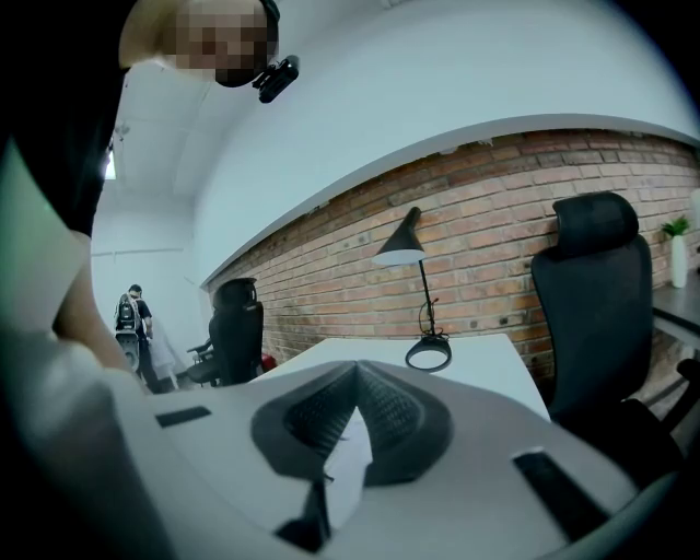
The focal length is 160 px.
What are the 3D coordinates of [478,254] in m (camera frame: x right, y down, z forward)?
(0.433, -0.087, 0.494)

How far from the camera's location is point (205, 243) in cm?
179.3

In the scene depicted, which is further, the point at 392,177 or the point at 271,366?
the point at 271,366

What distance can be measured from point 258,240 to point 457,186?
1173mm

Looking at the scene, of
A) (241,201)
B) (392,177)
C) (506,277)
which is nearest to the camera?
(506,277)

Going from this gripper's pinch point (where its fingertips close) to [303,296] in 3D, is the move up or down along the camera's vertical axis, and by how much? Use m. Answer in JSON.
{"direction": "down", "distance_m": 0.054}

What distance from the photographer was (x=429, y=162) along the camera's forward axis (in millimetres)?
531

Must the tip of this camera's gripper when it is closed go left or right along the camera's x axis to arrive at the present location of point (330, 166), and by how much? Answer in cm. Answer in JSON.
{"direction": "left", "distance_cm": 8.9}

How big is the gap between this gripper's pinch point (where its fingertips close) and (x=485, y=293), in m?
0.606

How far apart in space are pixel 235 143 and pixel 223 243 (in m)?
1.015

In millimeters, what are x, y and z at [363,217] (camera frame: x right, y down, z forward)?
(42, -274, 703)

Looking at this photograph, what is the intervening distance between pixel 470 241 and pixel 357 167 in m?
0.487

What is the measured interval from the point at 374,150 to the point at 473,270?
55.1 cm

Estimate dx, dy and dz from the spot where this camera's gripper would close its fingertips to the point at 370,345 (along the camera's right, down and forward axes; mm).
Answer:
(76, 229, 569)

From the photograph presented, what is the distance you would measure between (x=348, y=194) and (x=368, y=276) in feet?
1.305

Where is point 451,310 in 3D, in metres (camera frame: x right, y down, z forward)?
(0.361, 0.116, 0.559)

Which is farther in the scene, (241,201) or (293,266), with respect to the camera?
(241,201)

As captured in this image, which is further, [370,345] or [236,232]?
[236,232]

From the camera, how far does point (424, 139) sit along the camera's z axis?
0.410m

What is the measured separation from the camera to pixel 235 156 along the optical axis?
1.133 metres

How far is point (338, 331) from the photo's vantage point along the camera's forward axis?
33.25 inches

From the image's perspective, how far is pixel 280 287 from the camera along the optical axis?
107.4 cm

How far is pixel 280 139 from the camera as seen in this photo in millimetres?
765

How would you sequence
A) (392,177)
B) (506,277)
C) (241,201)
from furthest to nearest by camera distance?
(241,201)
(392,177)
(506,277)

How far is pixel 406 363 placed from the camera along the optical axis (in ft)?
1.521

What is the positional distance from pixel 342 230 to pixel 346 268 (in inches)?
7.23

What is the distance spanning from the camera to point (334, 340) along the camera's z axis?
815 millimetres
